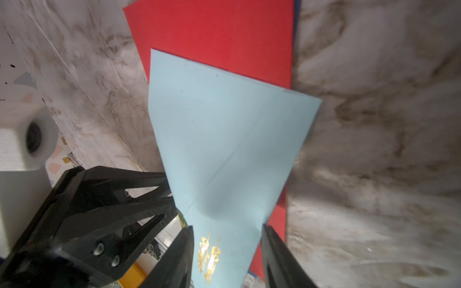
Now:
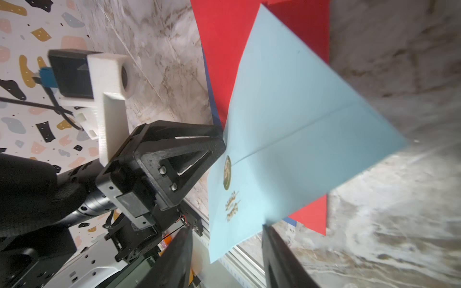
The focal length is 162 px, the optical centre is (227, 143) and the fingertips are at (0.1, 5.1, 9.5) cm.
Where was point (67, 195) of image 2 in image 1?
out of view
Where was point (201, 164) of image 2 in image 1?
[153, 227]
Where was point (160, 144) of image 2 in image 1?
[94, 218]
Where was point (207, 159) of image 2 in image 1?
[160, 222]
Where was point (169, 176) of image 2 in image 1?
[109, 251]
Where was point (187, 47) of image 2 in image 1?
[137, 80]
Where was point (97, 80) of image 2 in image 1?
out of view
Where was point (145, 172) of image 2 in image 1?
[70, 260]
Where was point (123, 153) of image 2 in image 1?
[36, 236]
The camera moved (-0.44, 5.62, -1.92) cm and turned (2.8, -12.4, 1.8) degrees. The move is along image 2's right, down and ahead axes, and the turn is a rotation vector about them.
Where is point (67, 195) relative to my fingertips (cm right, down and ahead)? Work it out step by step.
Same point in image 1: out of view, so can't triangulate
Depth by eye: about 14.4 cm
Right of the camera: about -14.2 cm
Down from the camera: about 4.3 cm
From the fingertips = (right, down, depth) - fingertips = (-14.2, 4.3, 14.4) - (0.1, 5.1, 9.5) = (-14.3, -0.8, 4.9) cm
Between the fingers? no
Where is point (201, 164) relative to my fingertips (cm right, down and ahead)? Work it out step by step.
Same point in image 1: (153, 227)
Lens distortion: small
Without the rotation = (153, 227) rotated by (-2.8, 12.4, -1.8) degrees = (193, 233)
Disparity in y = 233 - 164 = 69 px
Pixels from centre = 233 - 143 = 90 px
Depth = (focal length * move down - pixels from centre * move ahead) / disparity = (162 * 5.62 - 90 * (-1.92)) / 69 = (910.44 - (-172.8)) / 69 = 1083.24 / 69 = 15.7 cm
Right of the camera = (x - centre x) * depth / focal length = (201 - 227) * 15.7 / 162 = -2.5 cm
Down from the camera = (y - centre y) * depth / focal length = (164 - 143) * 15.7 / 162 = 2.0 cm
From the fingertips = (right, down, depth) - fingertips = (-2.5, 2.0, 15.7) - (0.1, 5.1, 9.5) = (-2.6, -3.1, 6.2) cm
Between the fingers? no
